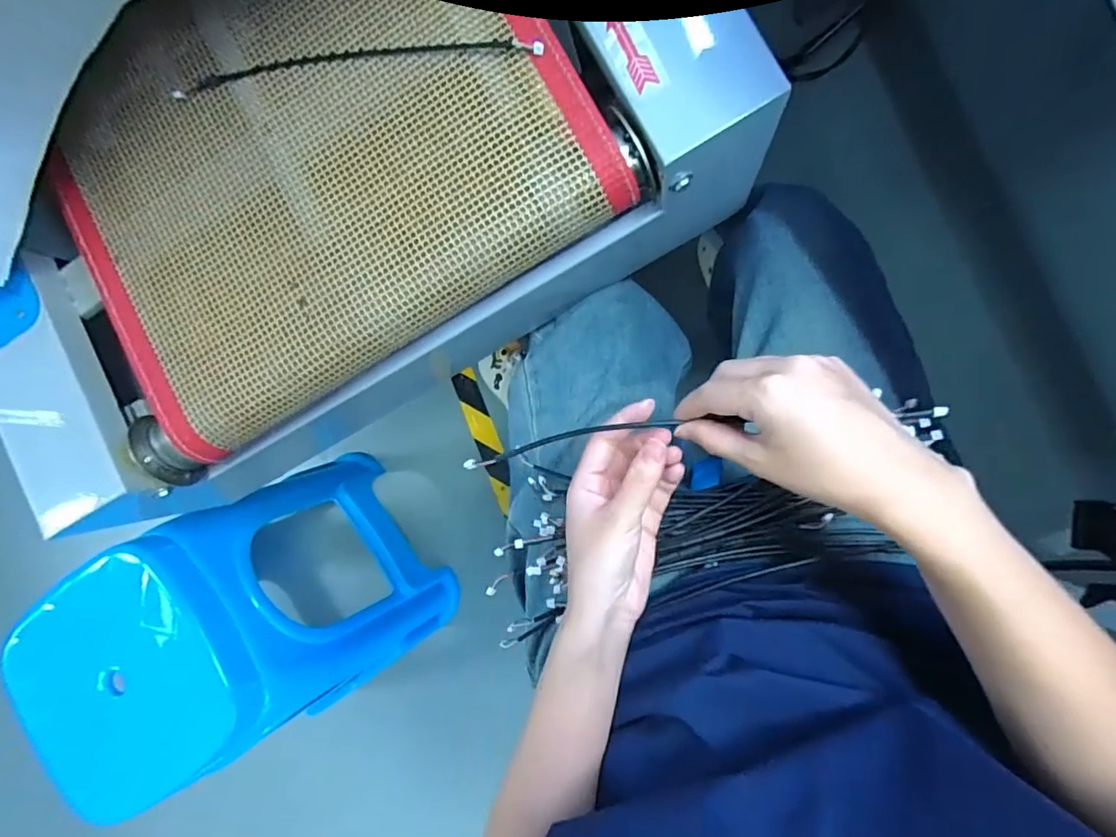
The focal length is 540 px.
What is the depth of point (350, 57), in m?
0.394
